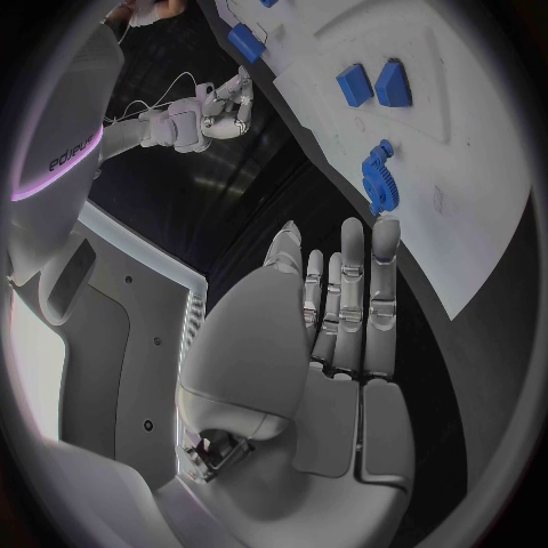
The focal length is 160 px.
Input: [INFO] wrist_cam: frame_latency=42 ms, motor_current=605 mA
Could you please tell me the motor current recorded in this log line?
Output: 605 mA
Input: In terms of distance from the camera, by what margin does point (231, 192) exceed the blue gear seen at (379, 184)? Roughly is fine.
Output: 42 inches
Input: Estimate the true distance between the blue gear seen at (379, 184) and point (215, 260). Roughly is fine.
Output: 65 inches
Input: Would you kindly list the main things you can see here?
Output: Robot hands, blue parts, a white surface
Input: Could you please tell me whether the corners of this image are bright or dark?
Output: Dark, with a rounded vignette
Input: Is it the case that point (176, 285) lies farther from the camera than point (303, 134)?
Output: Yes
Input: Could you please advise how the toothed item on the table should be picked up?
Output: Grip it gently by its sides, keeping the fingertips from catching on its teeth.
